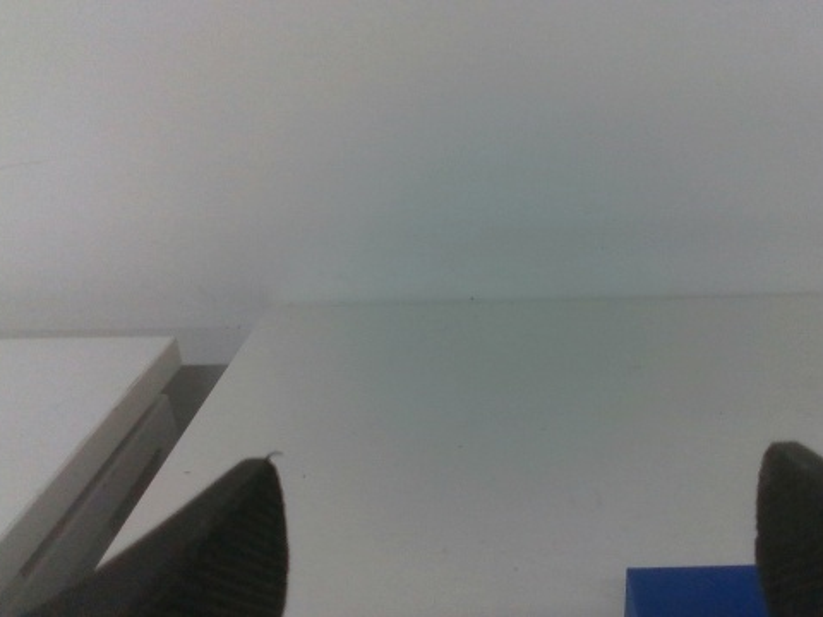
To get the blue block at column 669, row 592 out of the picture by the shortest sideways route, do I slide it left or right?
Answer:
right
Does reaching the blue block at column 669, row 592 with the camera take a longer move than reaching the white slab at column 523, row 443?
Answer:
no
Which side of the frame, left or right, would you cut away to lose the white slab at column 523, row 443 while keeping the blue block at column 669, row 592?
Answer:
left
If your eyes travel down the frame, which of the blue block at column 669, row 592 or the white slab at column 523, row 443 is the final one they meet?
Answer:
the blue block
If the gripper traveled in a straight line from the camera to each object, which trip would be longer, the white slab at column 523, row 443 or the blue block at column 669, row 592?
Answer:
the white slab
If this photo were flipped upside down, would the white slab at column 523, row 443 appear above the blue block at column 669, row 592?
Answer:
no
